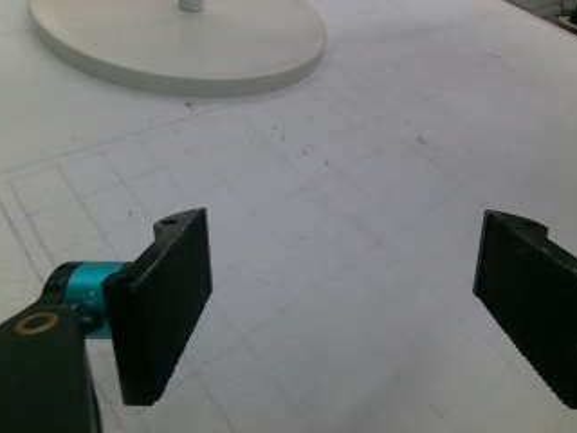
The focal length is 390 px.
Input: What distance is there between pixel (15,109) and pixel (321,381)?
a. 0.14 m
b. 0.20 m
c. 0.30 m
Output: b
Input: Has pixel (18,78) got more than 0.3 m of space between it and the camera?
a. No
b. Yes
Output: a
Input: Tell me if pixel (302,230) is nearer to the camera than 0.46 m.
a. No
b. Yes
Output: b
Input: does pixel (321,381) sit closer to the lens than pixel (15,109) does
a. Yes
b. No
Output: a
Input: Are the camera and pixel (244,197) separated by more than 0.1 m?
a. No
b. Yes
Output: b
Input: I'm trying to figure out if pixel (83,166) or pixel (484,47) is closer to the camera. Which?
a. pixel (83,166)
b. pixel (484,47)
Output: a
